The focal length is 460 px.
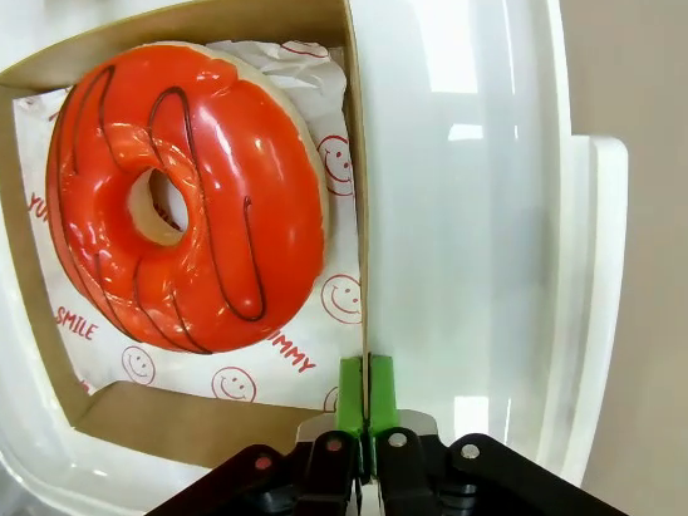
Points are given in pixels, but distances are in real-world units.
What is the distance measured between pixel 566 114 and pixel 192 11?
11.1cm

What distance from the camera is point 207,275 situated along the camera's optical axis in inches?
4.48

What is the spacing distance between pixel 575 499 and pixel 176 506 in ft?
0.268

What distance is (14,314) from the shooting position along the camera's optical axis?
18.8 centimetres

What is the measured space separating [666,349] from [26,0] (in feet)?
0.962

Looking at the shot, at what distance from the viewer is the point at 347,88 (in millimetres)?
119

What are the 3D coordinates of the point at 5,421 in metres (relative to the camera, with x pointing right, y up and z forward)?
(-0.203, -0.099, 0.207)

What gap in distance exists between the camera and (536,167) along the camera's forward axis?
0.123m

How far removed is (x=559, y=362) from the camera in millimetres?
118

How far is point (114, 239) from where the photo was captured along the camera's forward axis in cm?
11.8

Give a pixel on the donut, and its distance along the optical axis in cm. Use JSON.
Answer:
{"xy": [188, 196], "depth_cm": 10.7}

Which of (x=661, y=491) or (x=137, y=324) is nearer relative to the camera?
(x=137, y=324)

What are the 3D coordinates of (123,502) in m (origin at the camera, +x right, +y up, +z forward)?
(-0.115, -0.129, 0.196)

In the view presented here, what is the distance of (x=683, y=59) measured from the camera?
11.0 centimetres

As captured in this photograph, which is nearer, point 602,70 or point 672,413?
point 602,70

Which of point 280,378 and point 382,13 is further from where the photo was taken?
point 280,378

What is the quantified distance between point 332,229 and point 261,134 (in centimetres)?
4.2

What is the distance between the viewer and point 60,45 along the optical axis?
0.111 m
